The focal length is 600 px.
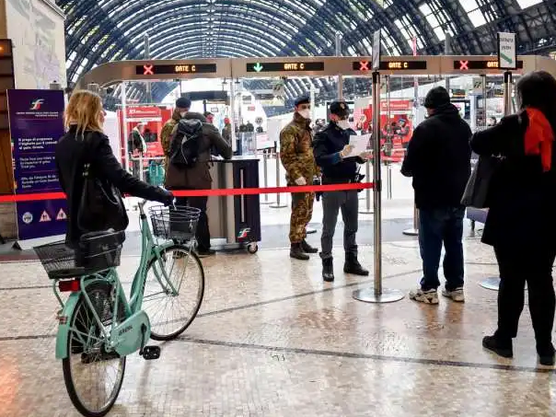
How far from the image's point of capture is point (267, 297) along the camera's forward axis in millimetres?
4951

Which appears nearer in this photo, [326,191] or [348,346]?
[348,346]

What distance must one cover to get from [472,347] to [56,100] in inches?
233

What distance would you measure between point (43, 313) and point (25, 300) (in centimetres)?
49

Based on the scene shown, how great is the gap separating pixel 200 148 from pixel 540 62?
8.20 metres

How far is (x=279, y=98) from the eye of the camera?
39.0ft

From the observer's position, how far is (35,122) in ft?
24.3

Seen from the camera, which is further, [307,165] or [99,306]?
[307,165]

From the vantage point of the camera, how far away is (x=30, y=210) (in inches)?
289

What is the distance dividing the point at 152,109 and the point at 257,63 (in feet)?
13.0

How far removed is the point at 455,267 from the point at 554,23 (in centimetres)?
2294

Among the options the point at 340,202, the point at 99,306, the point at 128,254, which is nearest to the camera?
the point at 99,306

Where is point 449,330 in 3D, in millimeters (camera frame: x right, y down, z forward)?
(1147, 818, 4055)

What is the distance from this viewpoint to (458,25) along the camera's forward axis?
29516 mm

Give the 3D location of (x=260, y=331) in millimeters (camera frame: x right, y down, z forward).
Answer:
(-122, 836, 4110)

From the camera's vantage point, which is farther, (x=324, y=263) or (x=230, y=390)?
(x=324, y=263)

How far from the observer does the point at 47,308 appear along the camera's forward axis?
480cm

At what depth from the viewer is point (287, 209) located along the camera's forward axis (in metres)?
10.6

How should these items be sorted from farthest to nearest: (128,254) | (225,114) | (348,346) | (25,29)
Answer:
(225,114), (25,29), (128,254), (348,346)

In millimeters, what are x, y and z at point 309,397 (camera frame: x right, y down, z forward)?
(160, 951, 3064)

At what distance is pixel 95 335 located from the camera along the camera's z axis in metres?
2.96

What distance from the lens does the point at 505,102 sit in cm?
542

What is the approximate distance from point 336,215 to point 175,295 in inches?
82.1
